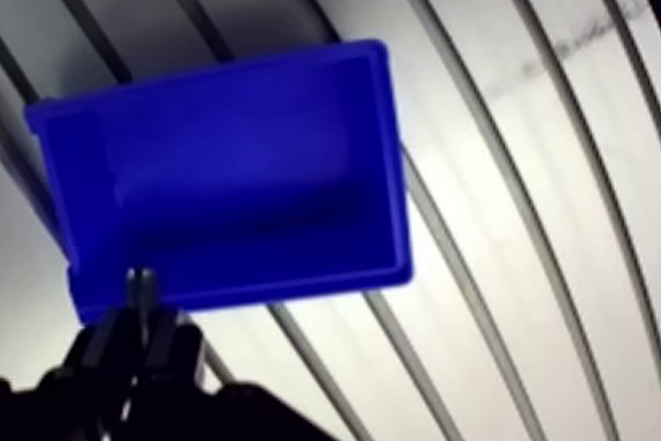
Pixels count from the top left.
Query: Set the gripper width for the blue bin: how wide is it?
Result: I'd estimate 10.0 cm.
